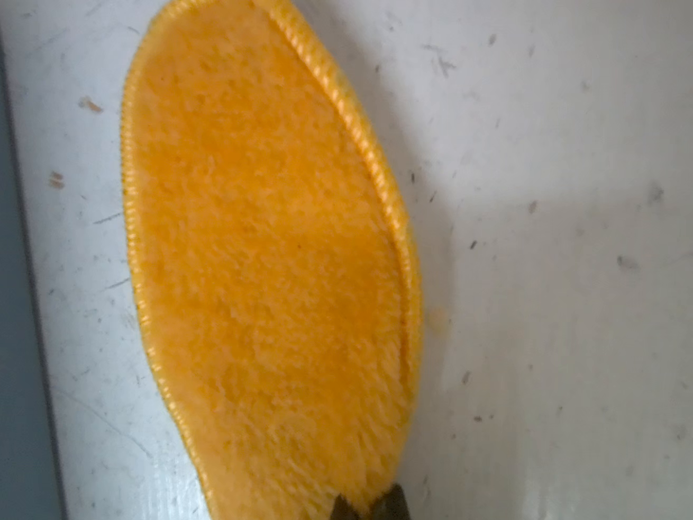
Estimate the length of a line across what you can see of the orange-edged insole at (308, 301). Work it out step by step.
Physical size ≈ 7.8 cm
Endpoints: (142, 333), (418, 281)
Size in the image = sqrt((418 - 142)^2 + (333 - 281)^2) = 281 px
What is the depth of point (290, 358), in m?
0.093
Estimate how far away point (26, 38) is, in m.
0.105
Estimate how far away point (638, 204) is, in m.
0.085
